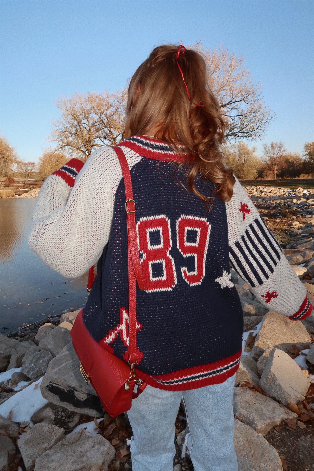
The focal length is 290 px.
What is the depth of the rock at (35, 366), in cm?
285.7
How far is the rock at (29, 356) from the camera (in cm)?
307.0
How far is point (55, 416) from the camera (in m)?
2.084
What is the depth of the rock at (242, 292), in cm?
405.1
